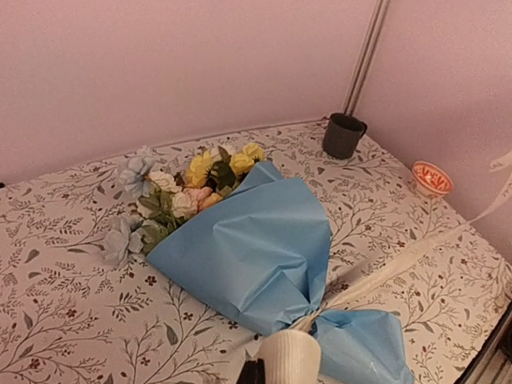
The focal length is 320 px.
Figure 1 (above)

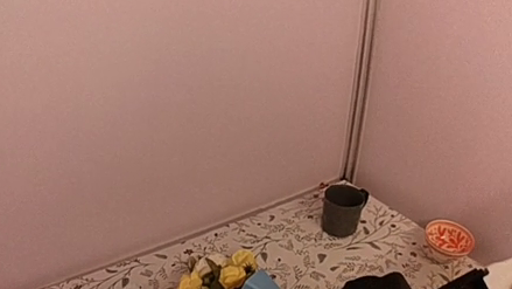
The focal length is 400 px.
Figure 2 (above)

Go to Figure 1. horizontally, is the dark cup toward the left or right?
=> right
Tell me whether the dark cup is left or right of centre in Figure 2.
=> right
